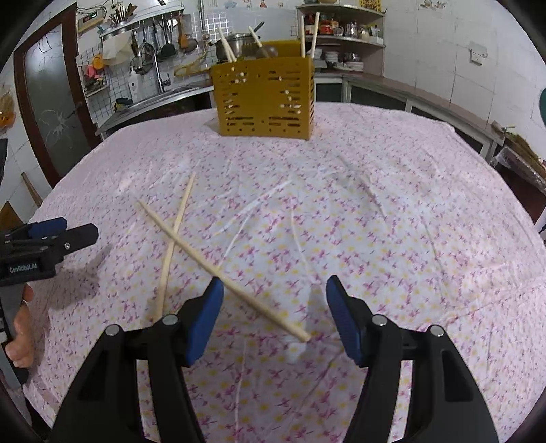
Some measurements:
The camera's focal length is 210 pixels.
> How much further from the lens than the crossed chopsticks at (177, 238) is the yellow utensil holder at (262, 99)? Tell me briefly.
by 99 millimeters
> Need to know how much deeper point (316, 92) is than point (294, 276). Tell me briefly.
Roughly 1010 millimeters farther from the camera.
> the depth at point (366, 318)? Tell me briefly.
76 millimeters, roughly.
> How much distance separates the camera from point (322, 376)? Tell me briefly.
97 millimeters from the camera.
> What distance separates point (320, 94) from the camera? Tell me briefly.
Point (320, 94) sits about 1182 millimeters away.
